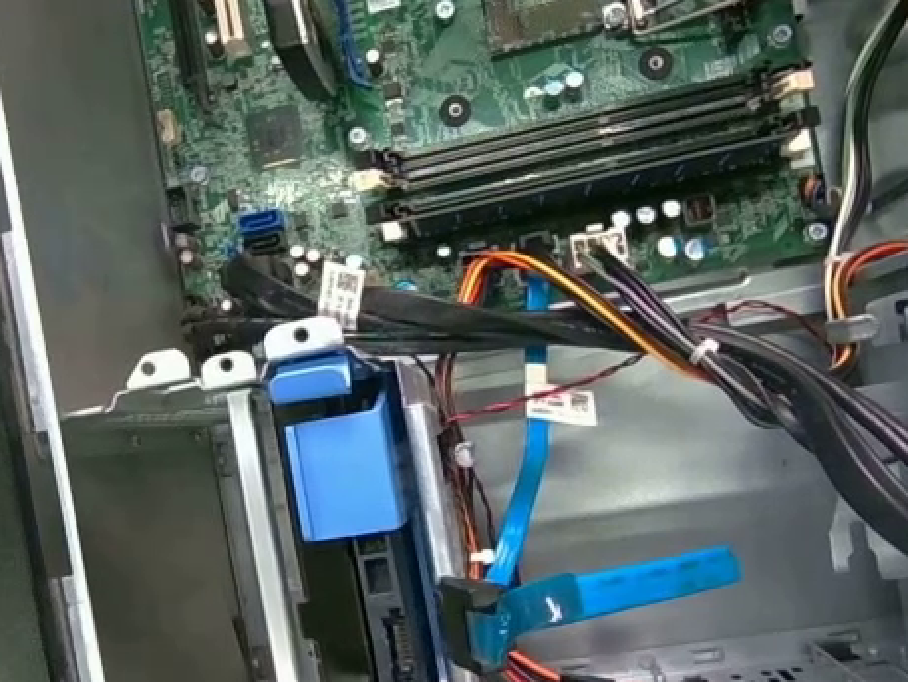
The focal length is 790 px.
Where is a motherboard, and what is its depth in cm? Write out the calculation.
Pixel: (392, 116)
Edges: (157, 133), (808, 92)
Size in pixels = sqrt((808 - 157)**2 + (133 - 92)**2) = 652 px
Real size ~ 24.2 cm
Depth = focal length * real size / size in pixels = 790 * 24.2 / 652 = 29.3 cm
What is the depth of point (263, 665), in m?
0.33
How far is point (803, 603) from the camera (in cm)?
30.3
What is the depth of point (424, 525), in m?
0.18
